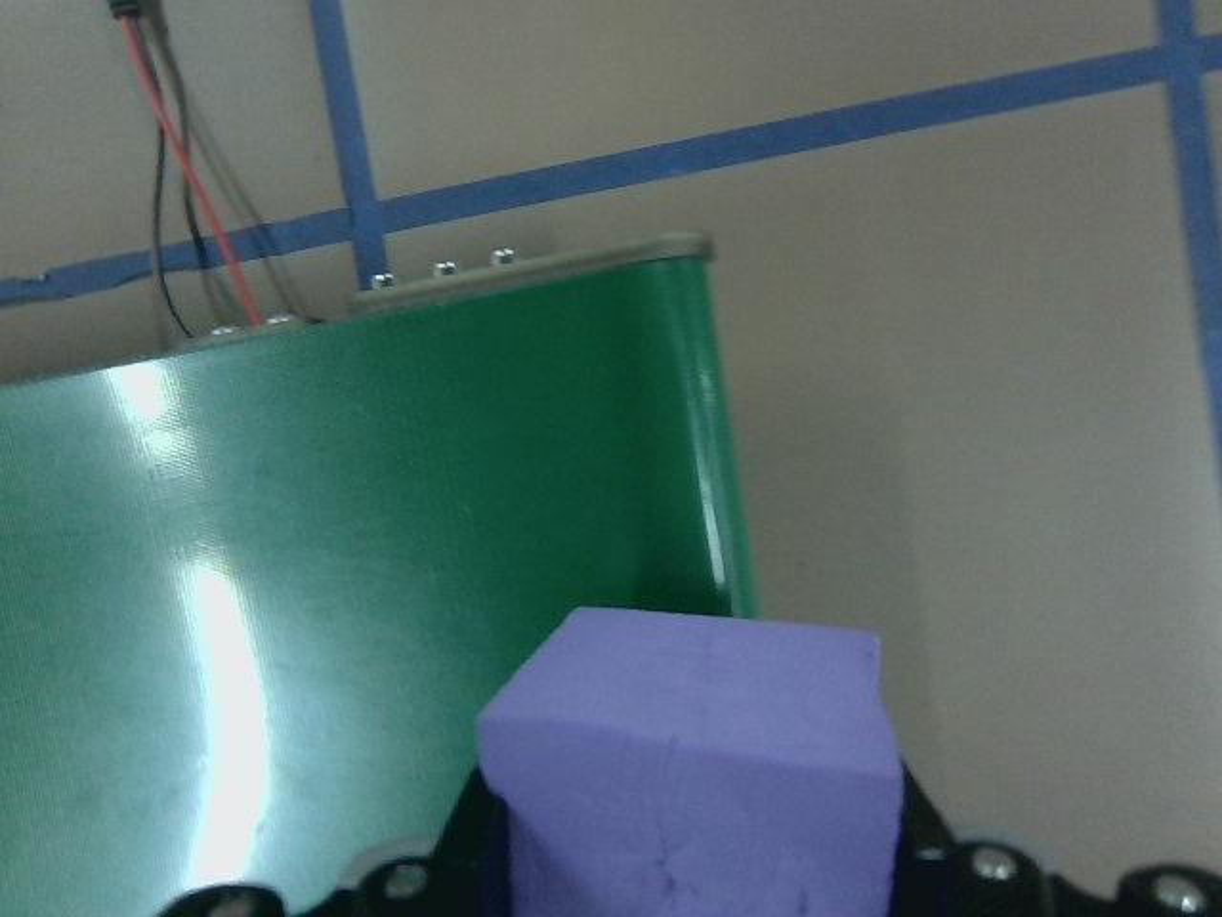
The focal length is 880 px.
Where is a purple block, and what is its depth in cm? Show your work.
Location: (694, 765)
Endpoints: (482, 763), (898, 763)
Size in the image = 898 - 482 = 416 px
Real size ≈ 6.0 cm
Distance = focal length × real size / size in the image = 880 × 6.0 / 416 = 12.7 cm
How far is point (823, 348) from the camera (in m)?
0.257
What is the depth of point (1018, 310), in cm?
25.1
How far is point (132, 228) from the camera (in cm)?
27.6
